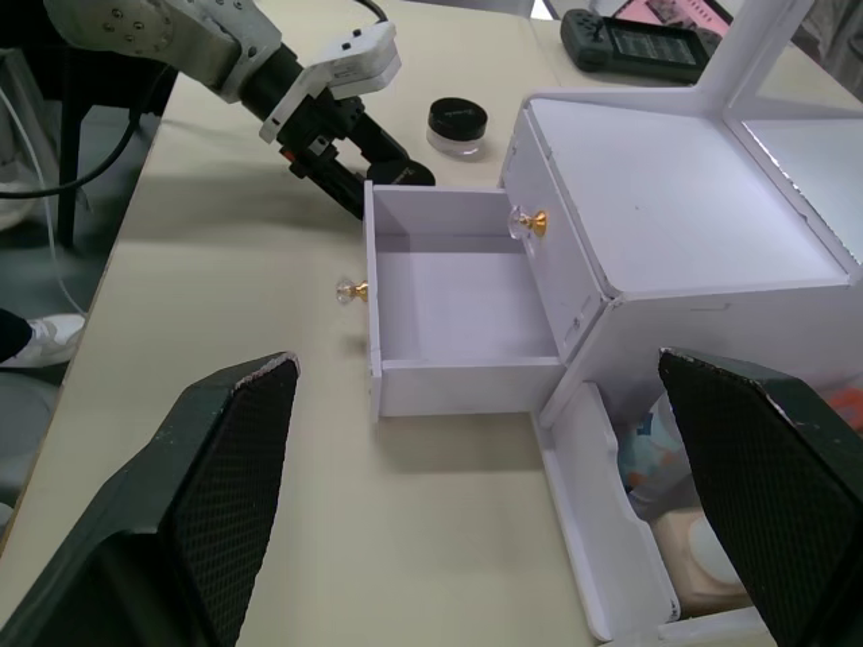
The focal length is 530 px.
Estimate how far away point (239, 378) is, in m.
0.08
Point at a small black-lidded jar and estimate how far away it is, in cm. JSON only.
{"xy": [456, 120], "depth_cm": 45.6}
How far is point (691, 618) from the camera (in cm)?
20.0
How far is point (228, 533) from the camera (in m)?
0.07
